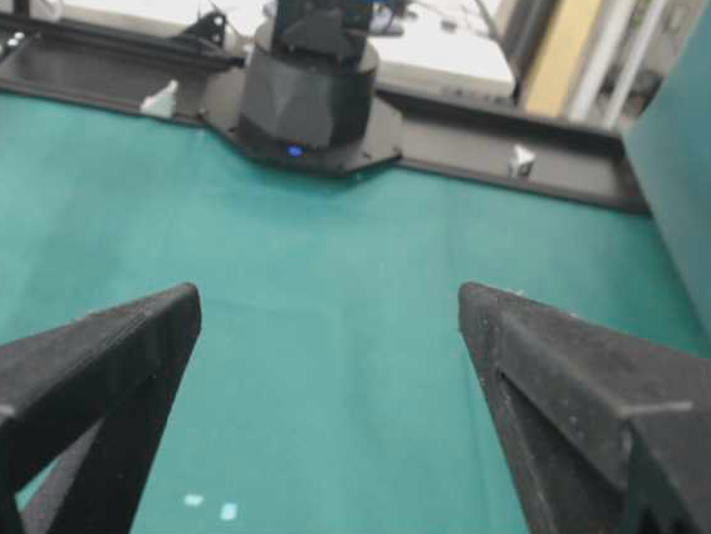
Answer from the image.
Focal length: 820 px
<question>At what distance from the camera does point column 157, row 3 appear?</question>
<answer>0.979 meters</answer>
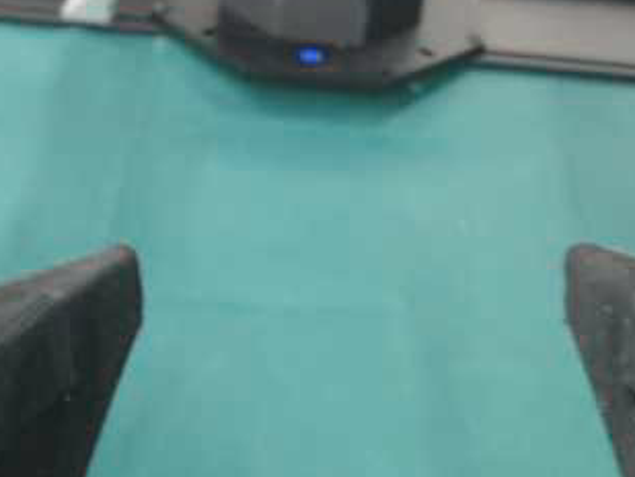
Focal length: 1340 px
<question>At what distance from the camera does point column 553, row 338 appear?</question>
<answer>0.603 meters</answer>
